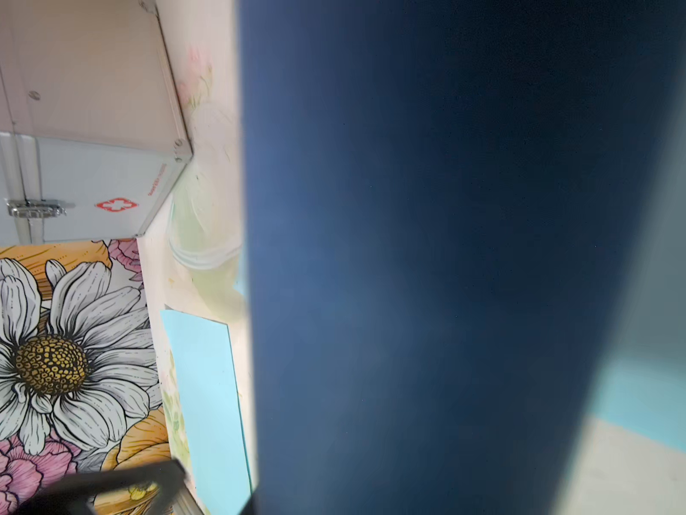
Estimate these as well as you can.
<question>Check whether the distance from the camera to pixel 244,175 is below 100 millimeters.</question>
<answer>No</answer>
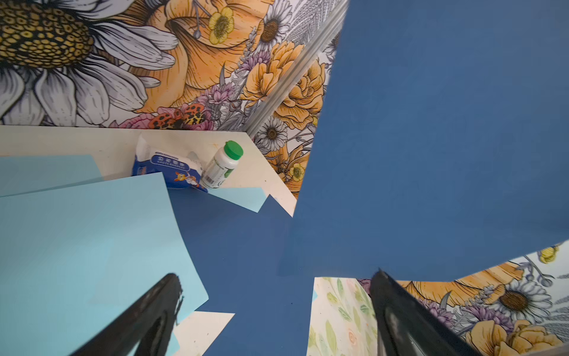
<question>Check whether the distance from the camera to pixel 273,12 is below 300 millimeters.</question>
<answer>No</answer>
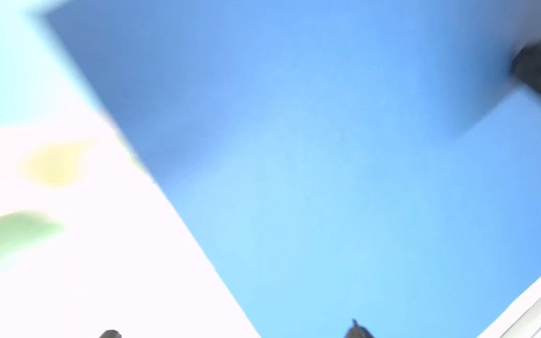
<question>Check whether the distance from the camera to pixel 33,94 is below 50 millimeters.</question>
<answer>No</answer>
